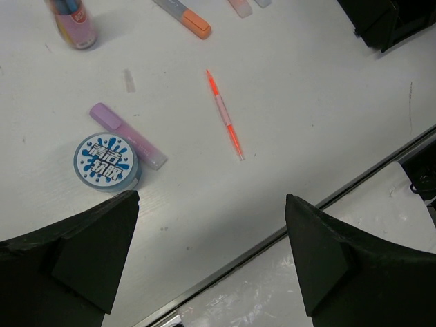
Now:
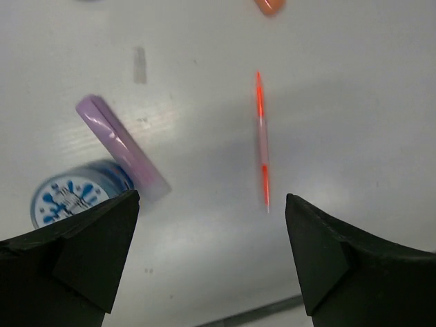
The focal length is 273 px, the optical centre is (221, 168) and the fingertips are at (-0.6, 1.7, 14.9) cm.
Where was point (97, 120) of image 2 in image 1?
[106, 117]
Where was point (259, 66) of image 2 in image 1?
[207, 67]
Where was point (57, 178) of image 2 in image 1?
[90, 138]
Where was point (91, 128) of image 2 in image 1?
[101, 123]
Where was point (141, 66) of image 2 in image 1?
[129, 81]
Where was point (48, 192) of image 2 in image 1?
[85, 148]
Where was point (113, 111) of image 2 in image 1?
[115, 112]
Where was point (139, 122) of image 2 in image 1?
[134, 116]
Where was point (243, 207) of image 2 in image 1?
[223, 160]
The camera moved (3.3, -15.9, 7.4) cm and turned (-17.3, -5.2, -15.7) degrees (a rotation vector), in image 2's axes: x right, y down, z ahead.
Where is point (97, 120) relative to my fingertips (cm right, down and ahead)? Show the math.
Same point in image 1: (106, 117)
Lens distortion: small
With the camera's turn undone = (106, 117) rotated by (17.3, 5.2, 15.7) degrees = (153, -2)
Disparity in y = -2 - 120 = -122 px
Pixels from centre = -2 - 168 = -170 px
Depth = (focal length * move down - pixels from centre * move ahead) / disparity = (273 * (-15.9) - (-170) * 7.4) / (-122) = (-4340.7 - (-1258)) / (-122) = -3082.7 / (-122) = 25.3 cm
Right of the camera = (x - centre x) * depth / focal length = (97 - 221) * 25.3 / 273 = -11.5 cm
Down from the camera = (y - centre y) * depth / focal length = (120 - 168) * 25.3 / 273 = -4.4 cm
From the fingertips = (right, down, depth) - fingertips = (-11.5, -4.4, 25.3) - (-0.6, 1.7, 14.9) = (-10.9, -6.1, 10.4) cm
If I closed now, would that point be between the fingertips? no
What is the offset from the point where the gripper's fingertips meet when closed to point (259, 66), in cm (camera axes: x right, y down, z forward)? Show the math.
Same point in image 1: (207, 67)
Lens distortion: small
With the camera's turn undone = (207, 67) rotated by (17.3, 5.2, 15.7) degrees = (277, -38)
Disparity in y = -38 - 66 = -104 px
Pixels from centre = -38 - 168 = -206 px
Depth = (focal length * move down - pixels from centre * move ahead) / disparity = (273 * (-15.9) - (-206) * 7.4) / (-104) = (-4340.7 - (-1524.4)) / (-104) = -2816.3 / (-104) = 27.1 cm
Right of the camera = (x - centre x) * depth / focal length = (259 - 221) * 27.1 / 273 = 3.8 cm
Down from the camera = (y - centre y) * depth / focal length = (66 - 168) * 27.1 / 273 = -10.1 cm
From the fingertips = (right, down, depth) - fingertips = (3.8, -10.1, 27.1) - (-0.6, 1.7, 14.9) = (4.4, -11.8, 12.2) cm
If I closed now, would that point be between the fingertips? no
